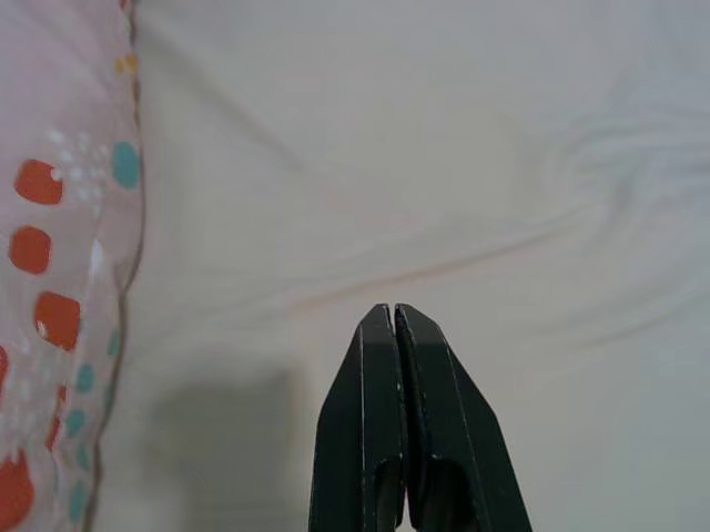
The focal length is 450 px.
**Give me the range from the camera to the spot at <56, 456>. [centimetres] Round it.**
21 cm

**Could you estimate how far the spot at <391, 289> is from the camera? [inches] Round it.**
11 in

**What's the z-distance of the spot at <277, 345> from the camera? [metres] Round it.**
0.26 m

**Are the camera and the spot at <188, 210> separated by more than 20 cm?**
yes

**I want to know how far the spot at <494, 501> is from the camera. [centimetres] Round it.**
6 cm

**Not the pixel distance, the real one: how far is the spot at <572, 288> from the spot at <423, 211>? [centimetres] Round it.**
11 cm

